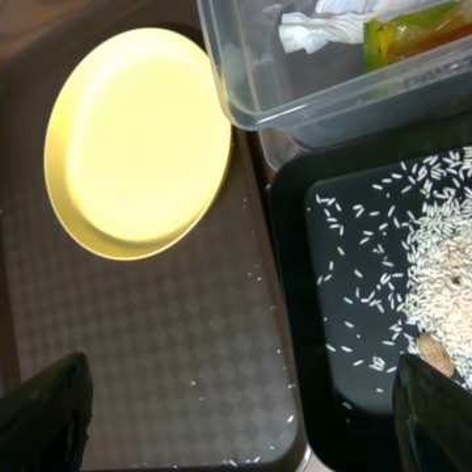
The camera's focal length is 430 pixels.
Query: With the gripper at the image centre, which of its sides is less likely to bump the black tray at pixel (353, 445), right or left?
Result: left
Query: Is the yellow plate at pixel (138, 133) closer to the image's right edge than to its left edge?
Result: no
